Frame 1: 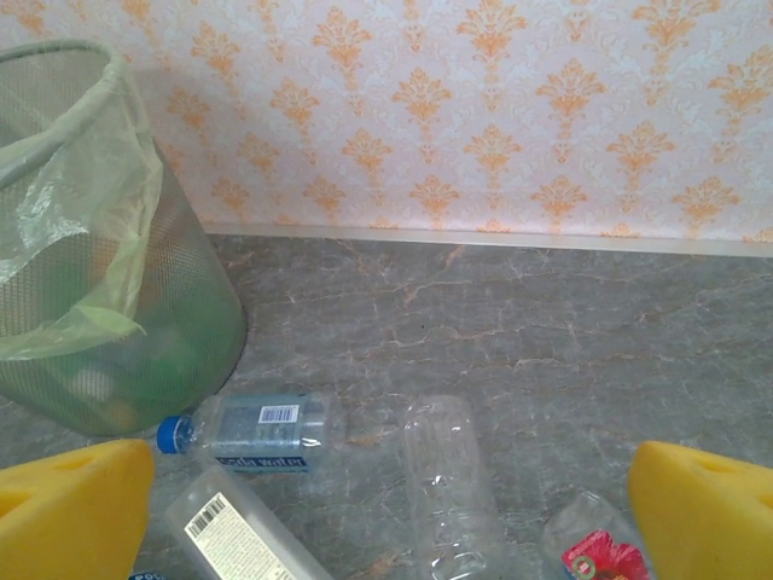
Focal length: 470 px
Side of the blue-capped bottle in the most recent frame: left.
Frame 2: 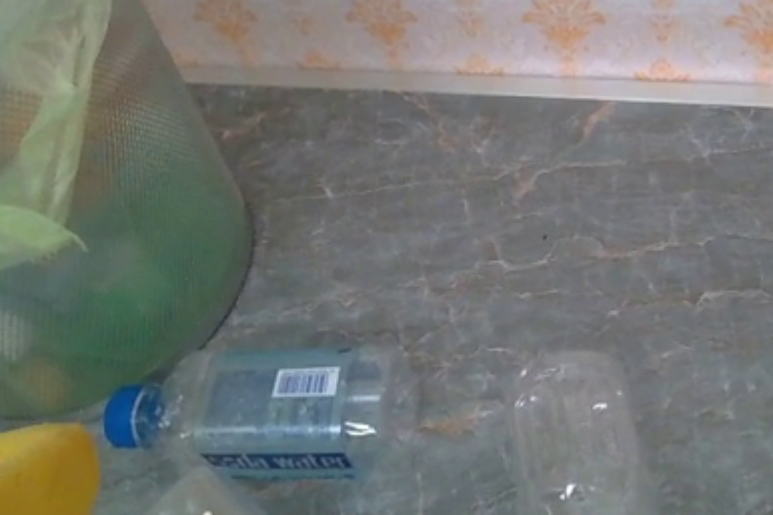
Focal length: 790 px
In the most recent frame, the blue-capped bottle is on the left.
